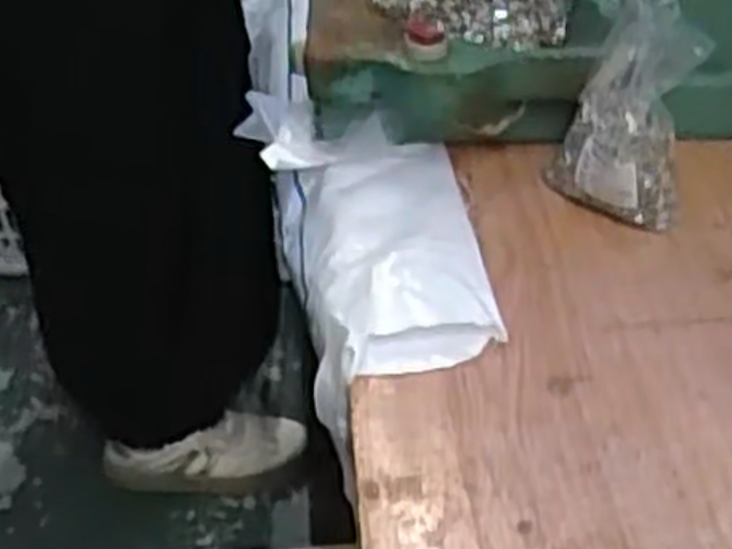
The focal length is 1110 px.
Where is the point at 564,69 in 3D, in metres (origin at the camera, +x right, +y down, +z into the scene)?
(0.107, -0.111, 0.592)

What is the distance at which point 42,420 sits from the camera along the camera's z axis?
1597 millimetres

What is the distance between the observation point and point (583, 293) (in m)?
0.56

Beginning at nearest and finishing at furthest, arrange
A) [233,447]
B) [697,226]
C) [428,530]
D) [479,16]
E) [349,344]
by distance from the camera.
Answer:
[428,530]
[349,344]
[697,226]
[479,16]
[233,447]

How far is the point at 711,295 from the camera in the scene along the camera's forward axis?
1.784ft

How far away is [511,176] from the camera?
63.9 centimetres

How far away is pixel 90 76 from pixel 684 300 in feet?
2.19

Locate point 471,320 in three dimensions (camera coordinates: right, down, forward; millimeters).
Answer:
(50, 22, 519)

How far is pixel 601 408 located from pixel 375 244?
15.4 centimetres

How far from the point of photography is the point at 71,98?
3.504 ft

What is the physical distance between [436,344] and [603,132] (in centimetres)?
15.4

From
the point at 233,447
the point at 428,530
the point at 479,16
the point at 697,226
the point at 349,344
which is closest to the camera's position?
the point at 428,530

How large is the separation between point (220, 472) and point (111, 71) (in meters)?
0.56

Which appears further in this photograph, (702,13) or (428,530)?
(702,13)

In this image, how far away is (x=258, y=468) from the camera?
140.6cm

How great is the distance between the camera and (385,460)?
1.547 feet

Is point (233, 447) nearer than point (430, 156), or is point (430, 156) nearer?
point (430, 156)

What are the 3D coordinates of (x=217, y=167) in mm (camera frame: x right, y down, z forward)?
(-139, -103, 1100)

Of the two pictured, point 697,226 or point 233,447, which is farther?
point 233,447

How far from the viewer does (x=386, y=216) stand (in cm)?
59.8

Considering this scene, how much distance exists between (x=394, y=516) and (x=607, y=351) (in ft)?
0.45

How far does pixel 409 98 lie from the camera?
0.60m

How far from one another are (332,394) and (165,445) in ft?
2.87
